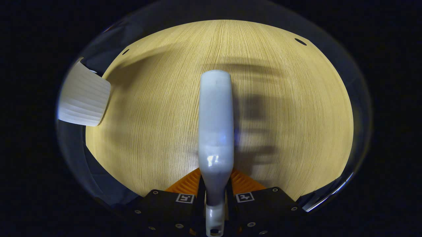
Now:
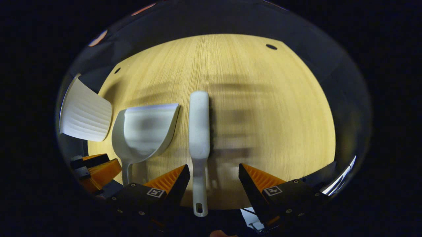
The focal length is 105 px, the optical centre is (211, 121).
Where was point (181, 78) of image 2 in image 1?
[196, 57]
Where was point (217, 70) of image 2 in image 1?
[242, 51]
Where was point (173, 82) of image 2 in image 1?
[185, 60]
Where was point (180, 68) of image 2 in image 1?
[196, 46]
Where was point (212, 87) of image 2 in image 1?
[236, 69]
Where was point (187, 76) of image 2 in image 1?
[203, 54]
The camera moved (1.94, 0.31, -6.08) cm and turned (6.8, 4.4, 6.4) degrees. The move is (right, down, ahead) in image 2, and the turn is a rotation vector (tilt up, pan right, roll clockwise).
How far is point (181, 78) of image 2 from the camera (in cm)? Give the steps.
In image 1: (196, 57)
Lens distortion: too large to triangulate
Depth ≈ 26.7 cm
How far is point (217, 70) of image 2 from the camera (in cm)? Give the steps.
In image 1: (242, 51)
Lens distortion: too large to triangulate
Depth ≈ 26.5 cm
